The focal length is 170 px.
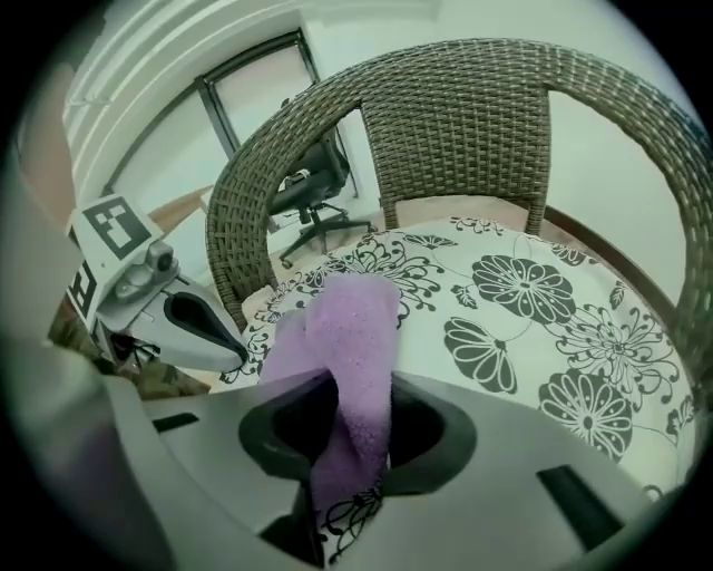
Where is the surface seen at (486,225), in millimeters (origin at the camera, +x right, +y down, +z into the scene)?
(168, -80, 186)

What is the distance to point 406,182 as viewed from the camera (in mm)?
237

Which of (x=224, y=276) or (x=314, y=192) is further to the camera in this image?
(x=314, y=192)

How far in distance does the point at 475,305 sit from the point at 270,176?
0.29m

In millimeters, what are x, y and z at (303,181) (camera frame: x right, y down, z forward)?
(-264, -497, 705)

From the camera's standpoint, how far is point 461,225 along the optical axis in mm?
206

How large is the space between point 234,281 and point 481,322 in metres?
0.25

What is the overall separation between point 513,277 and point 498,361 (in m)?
0.09

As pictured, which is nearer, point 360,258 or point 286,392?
point 286,392

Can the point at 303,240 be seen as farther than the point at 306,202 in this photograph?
Yes

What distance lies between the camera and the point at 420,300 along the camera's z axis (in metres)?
0.14

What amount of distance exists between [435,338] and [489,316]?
0.163ft

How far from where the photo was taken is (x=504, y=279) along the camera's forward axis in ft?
0.43

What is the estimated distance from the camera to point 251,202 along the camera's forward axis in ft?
0.62

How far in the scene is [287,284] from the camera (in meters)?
0.20

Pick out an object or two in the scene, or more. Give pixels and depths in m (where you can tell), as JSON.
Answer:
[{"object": "purple cloth", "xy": [350, 325]}, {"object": "office chair", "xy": [312, 189], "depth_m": 0.730}, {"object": "flowery seat", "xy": [524, 312]}]

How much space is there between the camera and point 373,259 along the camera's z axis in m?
0.21

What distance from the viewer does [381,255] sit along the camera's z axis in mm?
214
